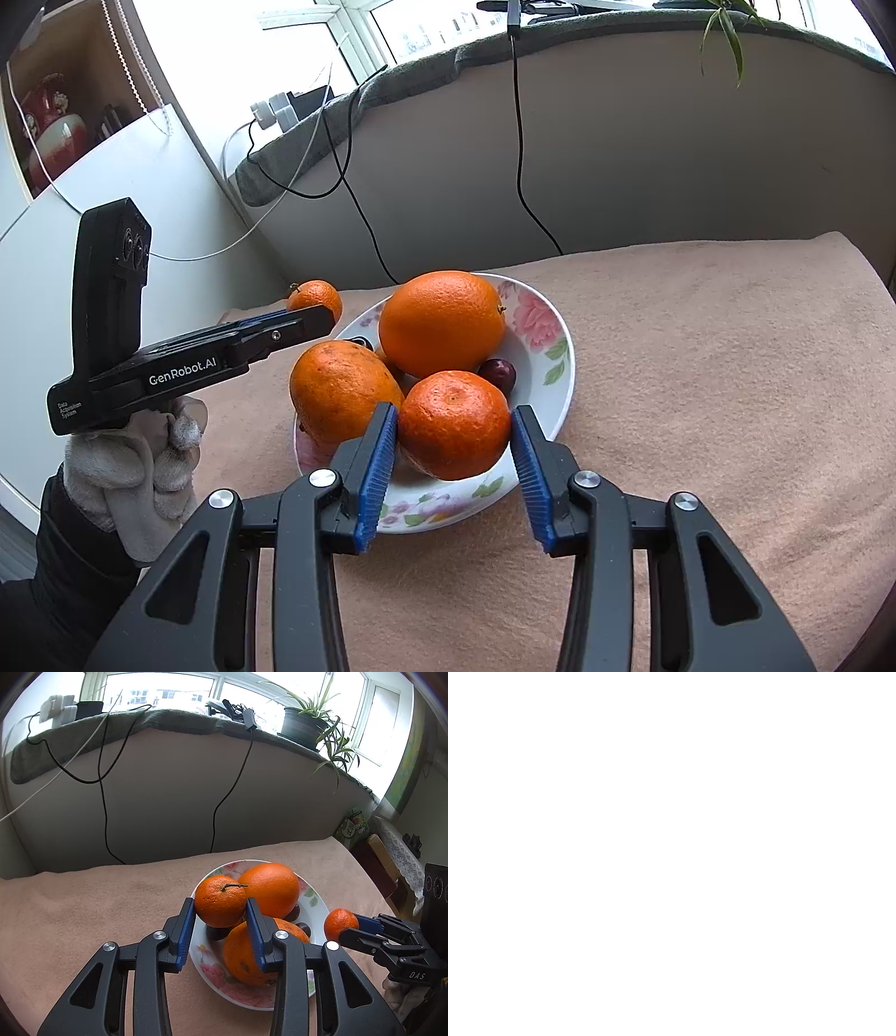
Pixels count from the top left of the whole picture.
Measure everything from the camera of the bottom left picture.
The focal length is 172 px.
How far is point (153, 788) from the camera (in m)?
0.274
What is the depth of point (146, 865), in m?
0.217
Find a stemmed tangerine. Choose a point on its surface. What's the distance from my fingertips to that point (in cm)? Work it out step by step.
Where the fingertips would meet: at (220, 903), depth ≈ 13.1 cm
Stemmed tangerine: at (220, 905), depth ≈ 10.2 cm
Forward = object depth - fingertip depth = 10.2 - 13.1 = -2.9 cm
Right of the fingertips ≈ 0.0 cm
Down from the fingertips ≈ -0.6 cm
Distance = √(forward² + right² + down²) = √((-2.9)² + 0.0² + (-0.6)²) = 3.0 cm
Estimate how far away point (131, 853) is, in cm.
35.0
